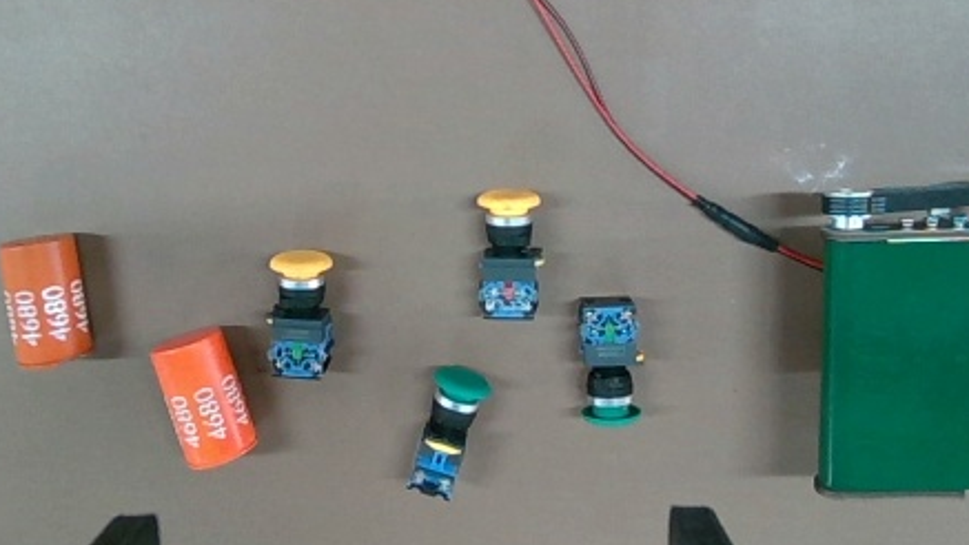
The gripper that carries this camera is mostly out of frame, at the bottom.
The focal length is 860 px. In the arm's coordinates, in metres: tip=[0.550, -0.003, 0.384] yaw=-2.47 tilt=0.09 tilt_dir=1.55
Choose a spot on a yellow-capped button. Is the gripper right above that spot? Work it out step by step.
Yellow-capped button: at (298, 264)
Spot straight below the gripper: (492, 214)
Error right in the image ~ -0.121 m
Error up in the image ~ -0.030 m
Image right, in the arm's axes = (cos(yaw), sin(yaw)) = (cos(-2.47), sin(-2.47)) = (-0.783, -0.622)
Image up, in the arm's axes = (-sin(yaw), cos(yaw)) = (0.622, -0.783)
Move = error right * image right + error up * image up = -0.121 * (-0.783, -0.622) + (-0.030) * (0.622, -0.783) = (0.076, 0.099) m
Target = tip + move = (0.550, -0.003) + (0.076, 0.099) = (0.626, 0.096) m
Length of the move = sqrt(0.076**2 + 0.099**2) = 0.125 m
Lined up (within 0.02 m)? 0.125 >= 0.02, so no
